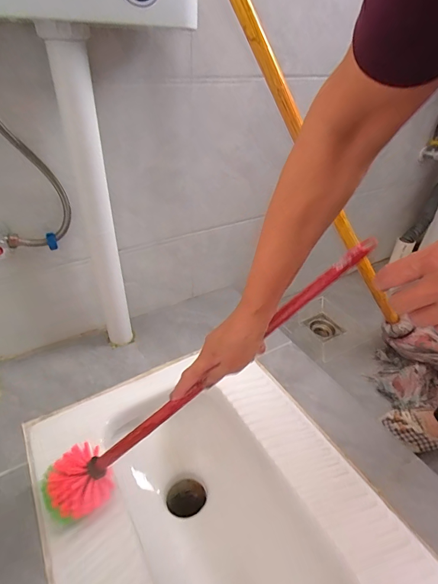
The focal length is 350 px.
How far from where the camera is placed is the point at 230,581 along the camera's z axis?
0.552 m

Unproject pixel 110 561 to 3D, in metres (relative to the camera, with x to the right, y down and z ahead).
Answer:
(-0.136, 0.338, 0.439)

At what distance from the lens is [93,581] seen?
420 mm

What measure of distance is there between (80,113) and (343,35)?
0.580 meters

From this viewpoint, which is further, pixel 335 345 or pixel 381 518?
pixel 335 345

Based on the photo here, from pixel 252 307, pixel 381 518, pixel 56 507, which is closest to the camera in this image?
pixel 252 307

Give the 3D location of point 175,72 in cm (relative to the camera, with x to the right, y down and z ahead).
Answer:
(-7.5, -37.8, 58.5)

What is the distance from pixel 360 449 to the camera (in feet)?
1.852

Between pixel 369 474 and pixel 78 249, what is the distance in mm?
624

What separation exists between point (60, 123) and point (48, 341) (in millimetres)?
431

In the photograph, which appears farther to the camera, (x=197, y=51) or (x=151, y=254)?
(x=151, y=254)

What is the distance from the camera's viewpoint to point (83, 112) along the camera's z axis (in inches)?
20.32

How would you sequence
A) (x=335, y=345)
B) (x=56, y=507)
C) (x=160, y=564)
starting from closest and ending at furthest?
(x=56, y=507) < (x=160, y=564) < (x=335, y=345)

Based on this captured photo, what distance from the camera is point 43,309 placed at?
67.9cm

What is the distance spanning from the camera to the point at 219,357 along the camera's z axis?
0.402 m

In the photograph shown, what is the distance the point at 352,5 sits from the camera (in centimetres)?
69.7

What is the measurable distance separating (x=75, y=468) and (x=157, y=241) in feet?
1.466

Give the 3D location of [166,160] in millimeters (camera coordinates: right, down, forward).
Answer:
(-102, -254, 657)

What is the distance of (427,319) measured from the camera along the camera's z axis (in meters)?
0.285

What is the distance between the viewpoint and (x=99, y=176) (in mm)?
592

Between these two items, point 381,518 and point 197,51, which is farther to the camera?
point 197,51

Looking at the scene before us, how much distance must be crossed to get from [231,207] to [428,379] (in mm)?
609

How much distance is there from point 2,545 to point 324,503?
0.429 metres
